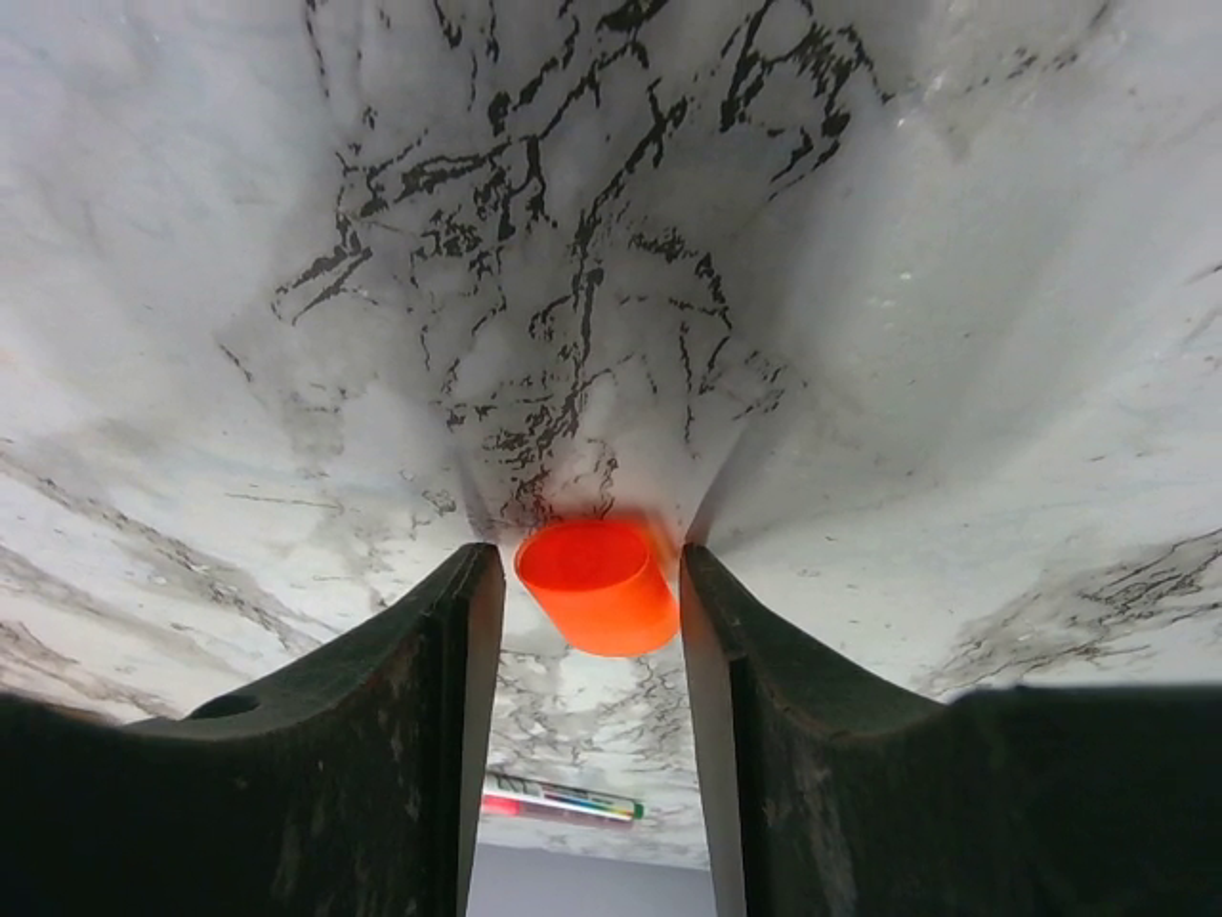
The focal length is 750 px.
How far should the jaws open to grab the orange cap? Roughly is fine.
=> A grasp on the orange cap requires a jaw opening of about 24 mm.
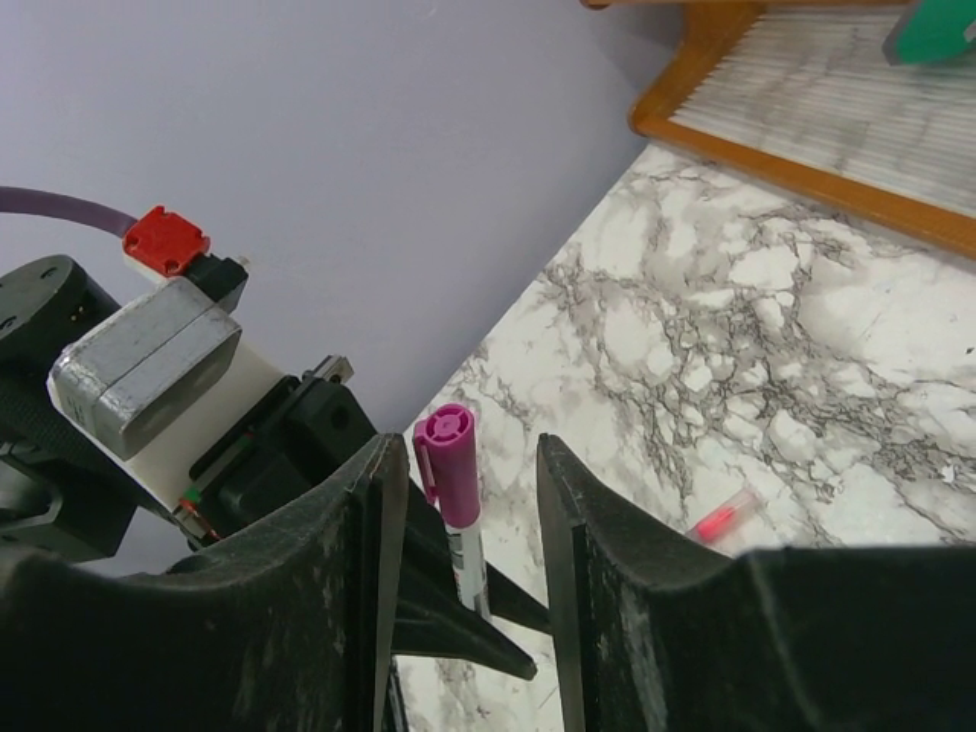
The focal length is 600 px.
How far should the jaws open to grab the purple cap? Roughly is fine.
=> A grasp on the purple cap requires a jaw opening of about 13 mm.
